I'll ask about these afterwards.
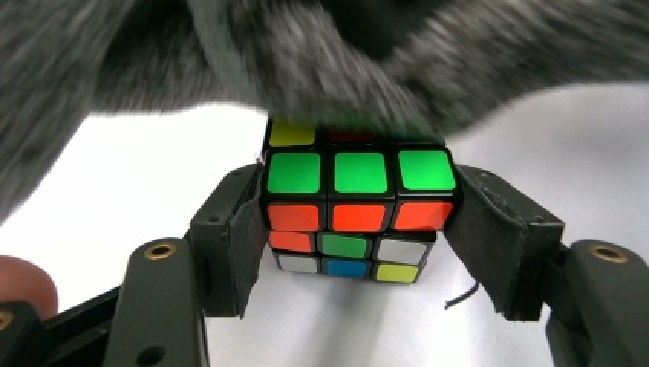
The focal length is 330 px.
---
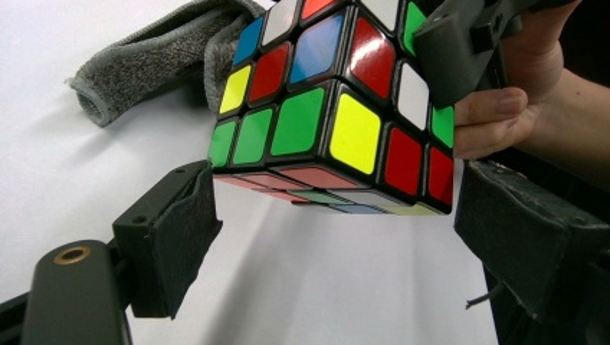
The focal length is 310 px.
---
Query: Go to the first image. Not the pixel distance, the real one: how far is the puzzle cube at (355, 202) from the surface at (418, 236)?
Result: ~1.0 inches
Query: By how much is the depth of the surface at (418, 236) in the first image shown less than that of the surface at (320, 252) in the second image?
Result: 2.6 inches
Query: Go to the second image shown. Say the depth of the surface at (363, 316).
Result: ~5.8 inches
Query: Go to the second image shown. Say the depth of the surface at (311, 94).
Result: ~2.9 inches
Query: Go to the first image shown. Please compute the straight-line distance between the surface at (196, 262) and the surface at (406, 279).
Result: ~3.4 inches
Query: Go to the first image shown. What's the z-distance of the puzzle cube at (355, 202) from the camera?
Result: ~3.5 inches
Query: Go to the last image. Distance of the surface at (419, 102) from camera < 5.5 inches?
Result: yes
